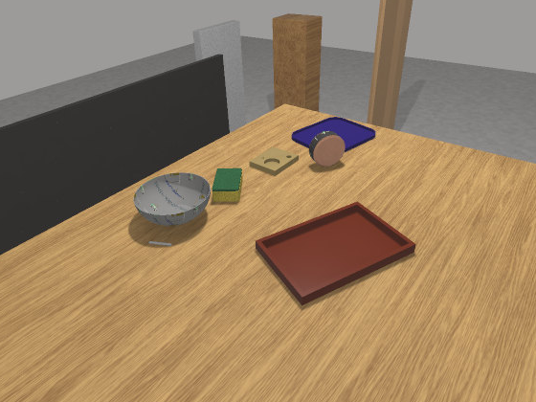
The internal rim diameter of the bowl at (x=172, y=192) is 6 inches.
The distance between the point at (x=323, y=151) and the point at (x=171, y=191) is 15 inches.
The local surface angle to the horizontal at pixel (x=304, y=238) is 0 deg.
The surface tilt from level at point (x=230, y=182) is 0 deg.
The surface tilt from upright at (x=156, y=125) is 0 deg.
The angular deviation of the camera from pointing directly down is 55 deg.
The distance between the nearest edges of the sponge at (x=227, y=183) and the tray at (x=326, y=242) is 6 inches.
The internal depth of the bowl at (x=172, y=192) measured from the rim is 2 inches.
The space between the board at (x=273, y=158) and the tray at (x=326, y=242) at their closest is 8 inches.
